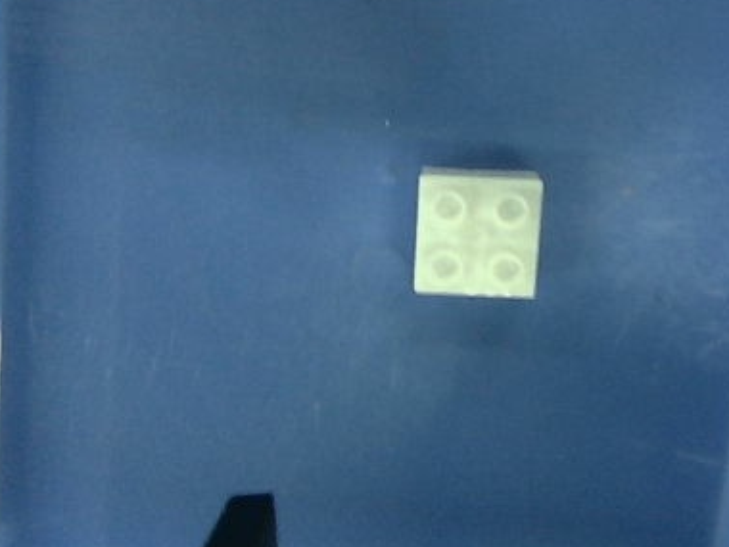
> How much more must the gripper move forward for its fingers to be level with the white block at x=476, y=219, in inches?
3.6
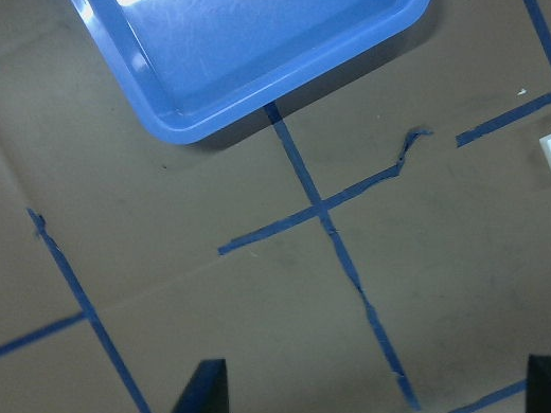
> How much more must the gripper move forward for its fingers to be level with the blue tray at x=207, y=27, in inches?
11.2
